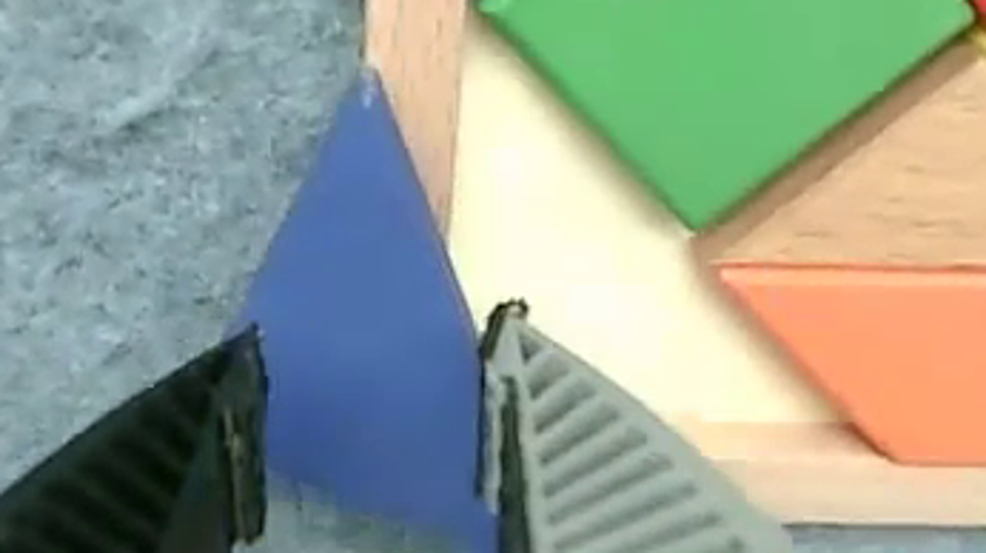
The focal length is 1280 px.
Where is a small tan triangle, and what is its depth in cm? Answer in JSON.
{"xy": [947, 175], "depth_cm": 13.4}
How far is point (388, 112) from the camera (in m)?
0.129
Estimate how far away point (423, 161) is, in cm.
13.6
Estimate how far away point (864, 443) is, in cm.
15.3
